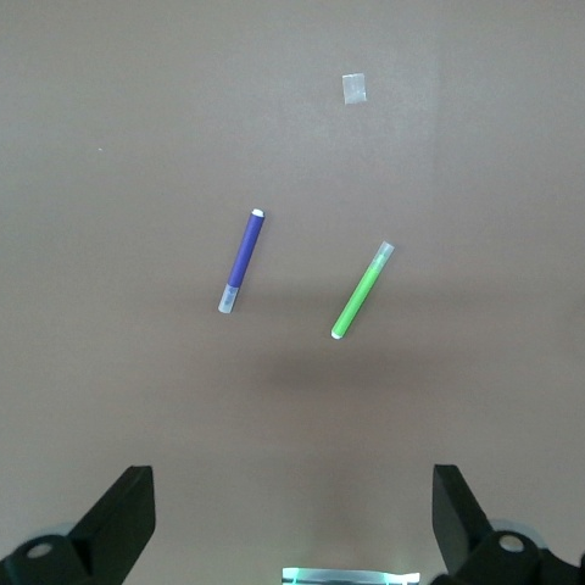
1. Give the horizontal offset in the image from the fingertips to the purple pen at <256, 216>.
left by 69 mm
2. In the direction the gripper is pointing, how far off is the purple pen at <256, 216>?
approximately 395 mm
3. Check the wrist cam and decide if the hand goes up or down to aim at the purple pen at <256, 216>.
up
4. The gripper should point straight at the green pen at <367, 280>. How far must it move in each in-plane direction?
right by 60 mm, then up by 47 mm
